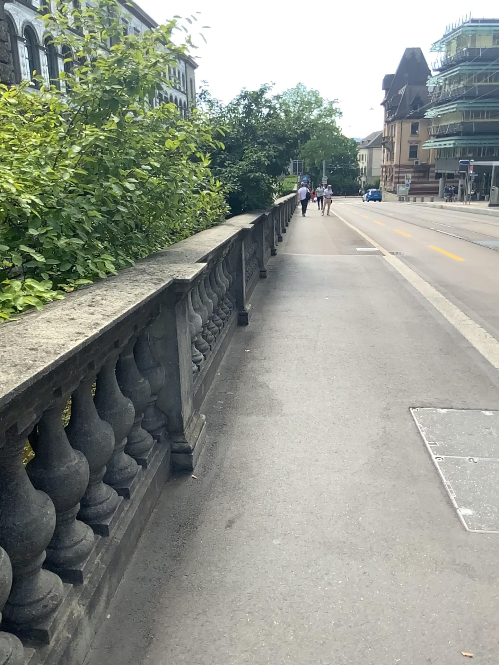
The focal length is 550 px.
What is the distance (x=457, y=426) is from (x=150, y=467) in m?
2.02

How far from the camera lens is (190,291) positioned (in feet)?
10.4

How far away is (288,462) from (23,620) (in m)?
1.73

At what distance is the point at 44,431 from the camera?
1.72 metres

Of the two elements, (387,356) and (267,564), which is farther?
(387,356)

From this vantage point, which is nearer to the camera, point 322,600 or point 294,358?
point 322,600

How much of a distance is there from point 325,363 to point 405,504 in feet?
6.66

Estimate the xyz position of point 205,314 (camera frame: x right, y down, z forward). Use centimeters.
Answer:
(-32, -8, 411)

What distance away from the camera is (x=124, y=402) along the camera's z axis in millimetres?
2324

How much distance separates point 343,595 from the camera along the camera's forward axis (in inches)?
80.1

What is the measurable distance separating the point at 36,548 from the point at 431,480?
2030 mm

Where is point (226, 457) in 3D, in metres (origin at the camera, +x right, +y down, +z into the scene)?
(-0.13, 0.74, 3.09)

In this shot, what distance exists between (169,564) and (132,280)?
1.19m

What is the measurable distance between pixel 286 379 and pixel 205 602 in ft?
7.90

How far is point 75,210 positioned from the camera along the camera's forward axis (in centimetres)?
262

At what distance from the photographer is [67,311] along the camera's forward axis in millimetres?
1804

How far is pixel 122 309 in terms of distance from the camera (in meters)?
1.89

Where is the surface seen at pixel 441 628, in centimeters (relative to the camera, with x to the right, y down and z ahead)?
(66, 104, 189)

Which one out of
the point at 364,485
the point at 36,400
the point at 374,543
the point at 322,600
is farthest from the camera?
the point at 364,485

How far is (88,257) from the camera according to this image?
2500mm

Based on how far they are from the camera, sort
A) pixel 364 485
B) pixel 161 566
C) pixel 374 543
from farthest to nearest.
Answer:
pixel 364 485
pixel 374 543
pixel 161 566

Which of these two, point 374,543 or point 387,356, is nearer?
point 374,543

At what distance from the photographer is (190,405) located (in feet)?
10.4
